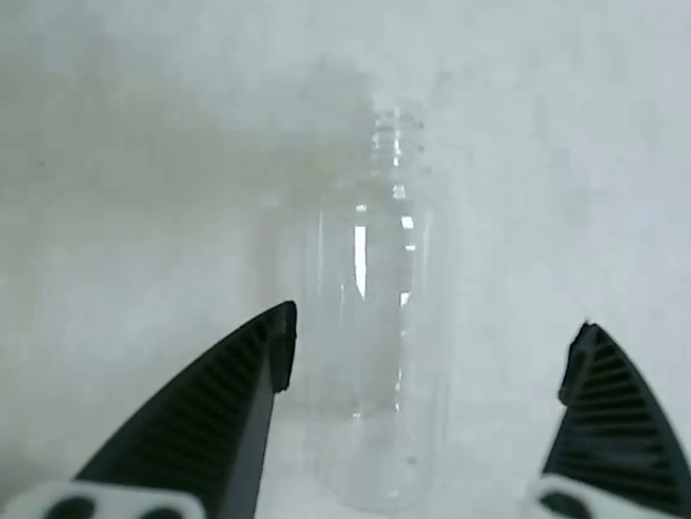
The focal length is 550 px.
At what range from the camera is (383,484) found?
189 mm

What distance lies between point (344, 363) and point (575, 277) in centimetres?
7.9

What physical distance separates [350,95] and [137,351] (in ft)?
0.331

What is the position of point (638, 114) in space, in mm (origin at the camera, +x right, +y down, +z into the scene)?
(87, -43, 164)

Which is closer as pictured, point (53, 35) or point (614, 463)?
point (614, 463)

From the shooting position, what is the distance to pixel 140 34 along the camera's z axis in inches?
5.80

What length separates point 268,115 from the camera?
15.5 cm

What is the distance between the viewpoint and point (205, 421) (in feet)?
0.308

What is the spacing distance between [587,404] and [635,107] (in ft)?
0.347

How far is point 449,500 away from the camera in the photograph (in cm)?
19.3

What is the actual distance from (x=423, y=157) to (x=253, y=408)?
0.304 ft

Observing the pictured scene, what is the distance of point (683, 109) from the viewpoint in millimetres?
165

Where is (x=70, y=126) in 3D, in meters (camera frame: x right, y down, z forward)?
(-0.075, -0.036, 0.152)

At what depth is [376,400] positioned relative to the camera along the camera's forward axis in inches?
7.12

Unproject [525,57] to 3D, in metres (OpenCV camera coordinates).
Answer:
(0.051, -0.058, 0.158)

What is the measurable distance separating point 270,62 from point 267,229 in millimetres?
47

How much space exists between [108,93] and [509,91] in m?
0.113

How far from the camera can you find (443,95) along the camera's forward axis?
15.8 centimetres

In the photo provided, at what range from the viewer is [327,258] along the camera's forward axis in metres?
0.167
